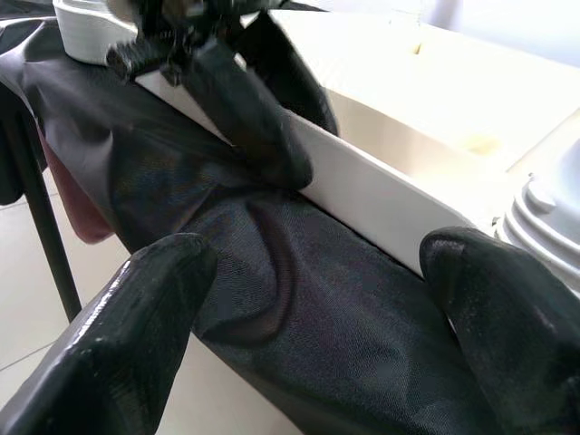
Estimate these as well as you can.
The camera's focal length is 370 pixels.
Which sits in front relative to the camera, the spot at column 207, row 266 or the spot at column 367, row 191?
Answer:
The spot at column 207, row 266
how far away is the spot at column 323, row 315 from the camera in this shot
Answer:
Approx. 14.2 centimeters
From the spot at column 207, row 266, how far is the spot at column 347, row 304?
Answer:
Approx. 6.8 centimeters
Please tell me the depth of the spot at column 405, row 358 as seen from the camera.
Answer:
Approx. 12.7 centimeters
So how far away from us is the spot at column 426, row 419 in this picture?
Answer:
Approx. 11.4 centimeters
